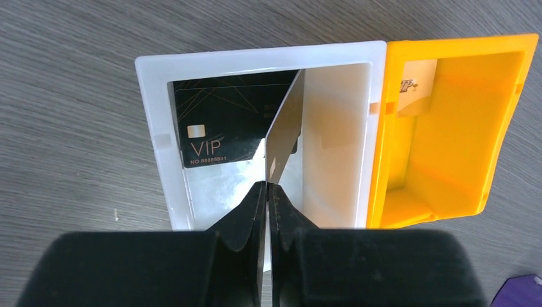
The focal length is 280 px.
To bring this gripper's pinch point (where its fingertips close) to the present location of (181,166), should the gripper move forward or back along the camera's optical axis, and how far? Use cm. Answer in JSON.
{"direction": "back", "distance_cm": 2.1}

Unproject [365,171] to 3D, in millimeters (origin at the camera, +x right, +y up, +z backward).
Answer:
(58, -11, -168)

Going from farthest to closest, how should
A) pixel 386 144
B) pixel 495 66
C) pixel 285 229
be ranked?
pixel 495 66 → pixel 386 144 → pixel 285 229

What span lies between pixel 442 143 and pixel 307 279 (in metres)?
0.26

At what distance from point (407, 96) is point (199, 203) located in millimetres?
197

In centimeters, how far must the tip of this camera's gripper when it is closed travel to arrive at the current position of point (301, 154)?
9.6

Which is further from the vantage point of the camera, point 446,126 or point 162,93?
point 446,126

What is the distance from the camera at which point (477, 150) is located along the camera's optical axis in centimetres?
21.7

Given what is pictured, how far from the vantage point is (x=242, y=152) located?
0.21 metres

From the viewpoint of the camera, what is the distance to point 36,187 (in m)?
0.18

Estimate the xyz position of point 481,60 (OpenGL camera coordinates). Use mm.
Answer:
(155, 69, -201)

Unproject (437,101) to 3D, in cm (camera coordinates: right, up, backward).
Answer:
(14.7, 4.7, -24.2)

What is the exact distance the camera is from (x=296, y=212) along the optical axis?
0.10m

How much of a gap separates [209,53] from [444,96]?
21.1cm

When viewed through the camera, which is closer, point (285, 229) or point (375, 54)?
point (285, 229)

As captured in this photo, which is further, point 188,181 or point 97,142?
point 188,181

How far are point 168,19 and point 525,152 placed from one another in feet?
1.48

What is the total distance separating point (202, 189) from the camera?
0.22 metres

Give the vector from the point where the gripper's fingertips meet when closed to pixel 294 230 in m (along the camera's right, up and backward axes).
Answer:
(0.010, -0.004, 0.068)

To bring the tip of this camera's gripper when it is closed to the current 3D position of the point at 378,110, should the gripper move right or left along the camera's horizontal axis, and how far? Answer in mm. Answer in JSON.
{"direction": "right", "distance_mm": 63}

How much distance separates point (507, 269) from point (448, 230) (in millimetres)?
226

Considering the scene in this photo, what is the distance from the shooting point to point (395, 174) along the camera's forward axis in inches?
11.26

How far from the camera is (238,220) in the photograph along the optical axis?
90mm

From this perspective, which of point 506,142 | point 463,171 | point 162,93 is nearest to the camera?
point 162,93

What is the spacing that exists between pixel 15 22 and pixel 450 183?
0.33 meters

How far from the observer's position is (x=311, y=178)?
23.1cm

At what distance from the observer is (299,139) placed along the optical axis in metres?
0.23
